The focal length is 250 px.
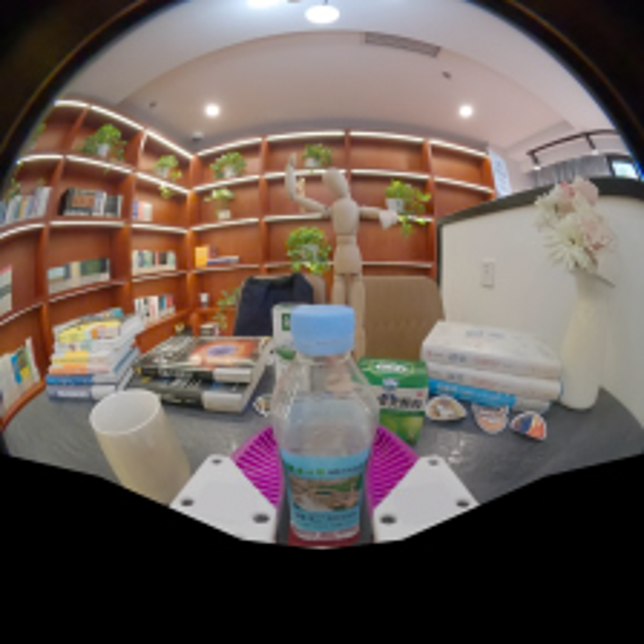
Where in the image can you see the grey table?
(73, 438)

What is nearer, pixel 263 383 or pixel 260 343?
pixel 263 383

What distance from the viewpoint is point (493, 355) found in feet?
0.940

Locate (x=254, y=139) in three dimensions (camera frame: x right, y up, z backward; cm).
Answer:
(-67.8, 177.6, -191.1)

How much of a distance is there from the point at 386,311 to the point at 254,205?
1950 millimetres

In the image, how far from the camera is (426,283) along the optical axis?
0.939 metres

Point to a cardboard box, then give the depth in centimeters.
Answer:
(401,401), 24.1 centimeters

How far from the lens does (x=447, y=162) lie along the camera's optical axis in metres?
2.021

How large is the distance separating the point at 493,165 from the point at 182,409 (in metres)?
1.101

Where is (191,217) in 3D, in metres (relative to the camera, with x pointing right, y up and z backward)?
(-1.363, 1.067, -2.166)

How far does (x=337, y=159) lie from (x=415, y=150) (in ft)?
2.746

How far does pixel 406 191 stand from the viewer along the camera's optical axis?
1895 millimetres

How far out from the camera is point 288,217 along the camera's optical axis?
84.04 inches

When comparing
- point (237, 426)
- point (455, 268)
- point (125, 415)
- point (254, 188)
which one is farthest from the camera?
point (254, 188)

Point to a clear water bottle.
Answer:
[329, 432]

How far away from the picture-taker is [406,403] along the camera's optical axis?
24.0 cm

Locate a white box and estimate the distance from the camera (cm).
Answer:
(490, 360), 28.8 cm

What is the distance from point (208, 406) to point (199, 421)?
1.11 inches

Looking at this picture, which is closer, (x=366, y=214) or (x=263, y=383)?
(x=366, y=214)

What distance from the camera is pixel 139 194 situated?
5.149 ft

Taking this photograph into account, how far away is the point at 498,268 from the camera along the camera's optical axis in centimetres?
67.1

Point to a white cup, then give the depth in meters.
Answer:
(127,438), 0.126 meters
